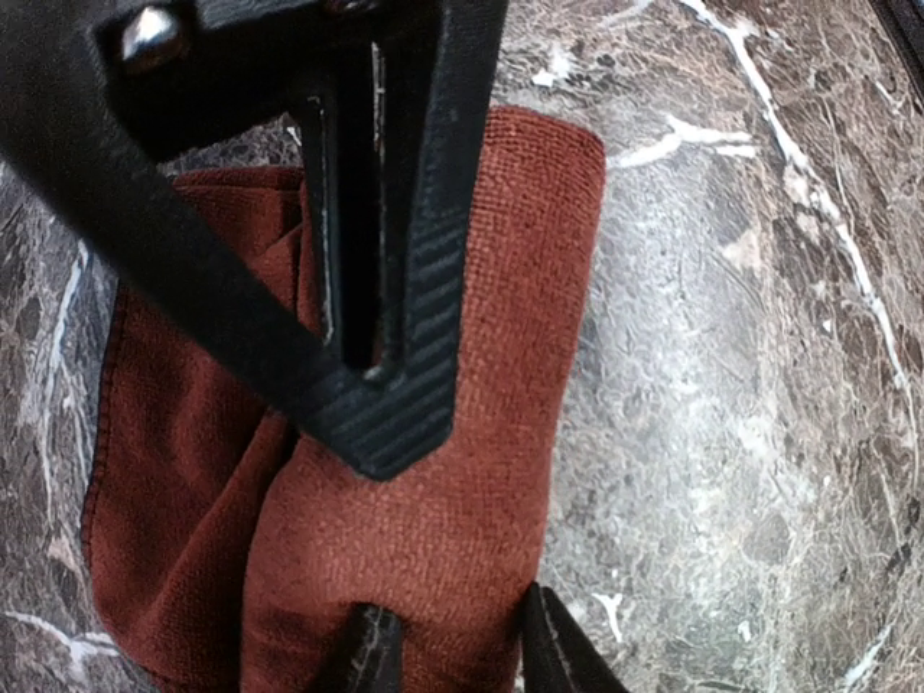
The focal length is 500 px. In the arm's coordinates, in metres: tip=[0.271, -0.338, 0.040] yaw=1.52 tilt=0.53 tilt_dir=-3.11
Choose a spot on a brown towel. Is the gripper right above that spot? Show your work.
Brown towel: pixel (236, 545)
Going straight down, the gripper lands at: (461, 610)
Gap right in the picture ≈ -0.050 m
Gap up in the picture ≈ 0.011 m
Picture right, in the arm's axes = (cos(yaw), sin(yaw)) = (cos(1.52), sin(1.52)) = (0.051, 0.999)
Picture up, in the arm's axes = (-sin(yaw), cos(yaw)) = (-0.999, 0.051)
Move = gap right · picture right + gap up · picture up = -0.050 · (0.051, 0.999) + 0.011 · (-0.999, 0.051) = (-0.014, -0.049) m
Goal = tip + move = (0.271, -0.338) + (-0.014, -0.049) = (0.257, -0.387) m
Length of the move = √((-0.014)² + (-0.049)²) = 0.051 m
Lined up (within 0.02 m)? 0.051 ≥ 0.02, so no
